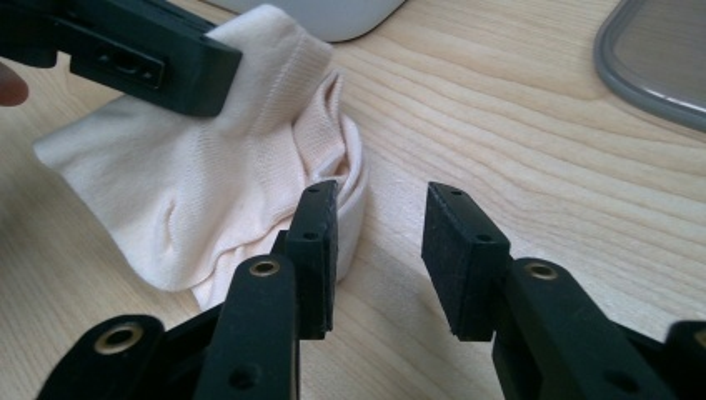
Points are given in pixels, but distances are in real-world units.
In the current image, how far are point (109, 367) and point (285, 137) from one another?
9.4 cm

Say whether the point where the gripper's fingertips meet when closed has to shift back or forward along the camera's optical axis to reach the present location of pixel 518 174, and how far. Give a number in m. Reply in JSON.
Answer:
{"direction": "forward", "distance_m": 0.023}

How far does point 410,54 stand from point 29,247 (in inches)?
7.67

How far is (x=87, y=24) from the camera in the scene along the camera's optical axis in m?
0.091

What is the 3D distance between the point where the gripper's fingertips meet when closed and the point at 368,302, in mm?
28

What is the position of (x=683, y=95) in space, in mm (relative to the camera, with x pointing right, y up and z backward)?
(128, 40, -139)

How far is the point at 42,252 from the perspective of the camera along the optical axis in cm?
15.2

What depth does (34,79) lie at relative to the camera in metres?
0.227

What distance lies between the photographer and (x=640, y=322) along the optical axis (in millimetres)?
104

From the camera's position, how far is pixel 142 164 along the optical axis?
113 mm

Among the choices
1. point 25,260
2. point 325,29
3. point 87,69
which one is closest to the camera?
point 87,69

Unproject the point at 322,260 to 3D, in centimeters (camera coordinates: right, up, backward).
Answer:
(-0.6, -1.2, -7.2)

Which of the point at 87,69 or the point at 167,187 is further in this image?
the point at 167,187

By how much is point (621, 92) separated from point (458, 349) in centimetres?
12.3

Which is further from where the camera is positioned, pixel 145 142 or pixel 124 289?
pixel 124 289

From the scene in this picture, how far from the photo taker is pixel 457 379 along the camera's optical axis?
104 millimetres

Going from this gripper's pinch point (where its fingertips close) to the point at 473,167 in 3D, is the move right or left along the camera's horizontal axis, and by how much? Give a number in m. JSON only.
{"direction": "right", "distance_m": 0.038}

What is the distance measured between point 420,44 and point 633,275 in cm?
13.7

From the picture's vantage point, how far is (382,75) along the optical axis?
176mm

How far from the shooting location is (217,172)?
4.72 inches

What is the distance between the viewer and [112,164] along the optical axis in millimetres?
110

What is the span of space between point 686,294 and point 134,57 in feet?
0.552

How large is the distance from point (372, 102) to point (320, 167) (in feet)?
0.201

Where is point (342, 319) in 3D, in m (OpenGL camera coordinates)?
(-0.003, -0.039, -0.118)

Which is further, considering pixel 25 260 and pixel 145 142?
pixel 25 260

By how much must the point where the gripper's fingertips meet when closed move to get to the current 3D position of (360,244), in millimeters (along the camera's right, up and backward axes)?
(-6, -9, -18)

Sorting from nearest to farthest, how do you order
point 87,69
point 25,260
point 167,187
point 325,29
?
point 87,69, point 167,187, point 25,260, point 325,29
